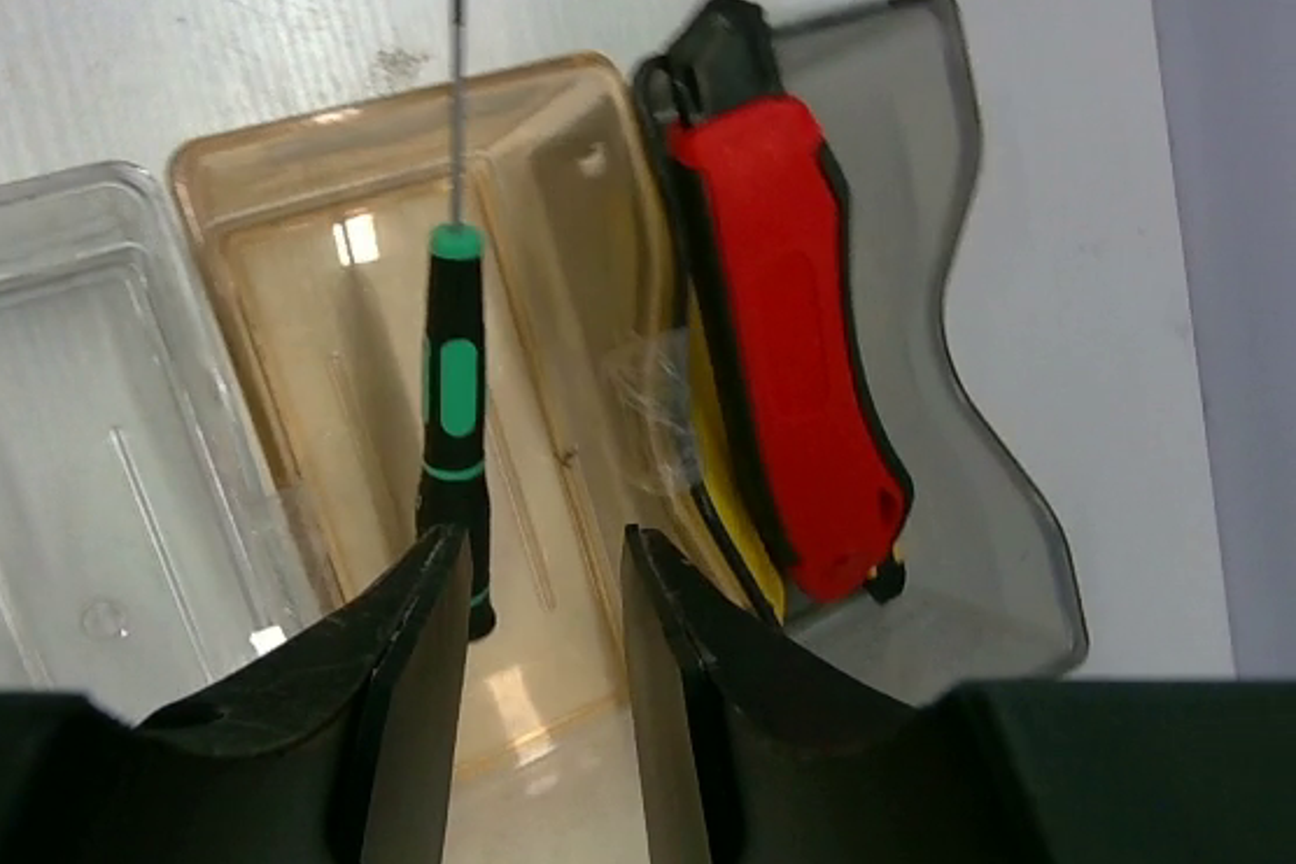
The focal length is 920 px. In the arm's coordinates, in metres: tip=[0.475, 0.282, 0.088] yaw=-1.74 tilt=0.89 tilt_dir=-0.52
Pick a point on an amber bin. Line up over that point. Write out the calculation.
Amber bin: pixel (574, 189)
Where the gripper would land: (421, 492)
Error right in the picture ≈ 0.021 m
Error up in the picture ≈ 0.066 m
Picture right, in the arm's axes = (cos(yaw), sin(yaw)) = (cos(-1.74), sin(-1.74)) = (-0.168, -0.986)
Picture up, in the arm's axes = (-sin(yaw), cos(yaw)) = (0.986, -0.168)
Move = error right · picture right + error up · picture up = 0.021 · (-0.168, -0.986) + 0.066 · (0.986, -0.168) = (0.062, -0.032) m
Goal = tip + move = (0.475, 0.282) + (0.062, -0.032) = (0.537, 0.250) m
Distance to move = √(0.062² + (-0.032)²) = 0.070 m
Lined up to begin with (within 0.02 m)? 0.070 ≥ 0.02, so no
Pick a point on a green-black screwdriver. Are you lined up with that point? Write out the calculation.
Green-black screwdriver: pixel (451, 387)
Where the gripper would land: (421, 492)
Error right in the picture ≈ -0.012 m (measured in the arm's xy plane; from this camera angle, the point appears right of the landing spot)
Error up in the picture ≈ 0.026 m
Picture right, in the arm's axes = (cos(yaw), sin(yaw)) = (cos(-1.74), sin(-1.74)) = (-0.168, -0.986)
Picture up, in the arm's axes = (-sin(yaw), cos(yaw)) = (0.986, -0.168)
Move = error right · picture right + error up · picture up = -0.012 · (-0.168, -0.986) + 0.026 · (0.986, -0.168) = (0.028, 0.007) m
Goal = tip + move = (0.475, 0.282) + (0.028, 0.007) = (0.503, 0.289) m
Distance to move = √(0.028² + 0.007²) = 0.029 m
Lined up (within 0.02 m)? 0.029 ≥ 0.02, so no
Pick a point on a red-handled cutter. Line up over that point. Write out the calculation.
Red-handled cutter: pixel (796, 306)
Where the gripper would land: (421, 492)
Error right in the picture ≈ 0.065 m
Error up in the picture ≈ 0.042 m
Picture right, in the arm's axes = (cos(yaw), sin(yaw)) = (cos(-1.74), sin(-1.74)) = (-0.168, -0.986)
Picture up, in the arm's axes = (-sin(yaw), cos(yaw)) = (0.986, -0.168)
Move = error right · picture right + error up · picture up = 0.065 · (-0.168, -0.986) + 0.042 · (0.986, -0.168) = (0.030, -0.071) m
Goal = tip + move = (0.475, 0.282) + (0.030, -0.071) = (0.505, 0.211) m
Distance to move = √(0.030² + (-0.071)²) = 0.077 m
Lined up to begin with (within 0.02 m)? 0.077 ≥ 0.02, so no
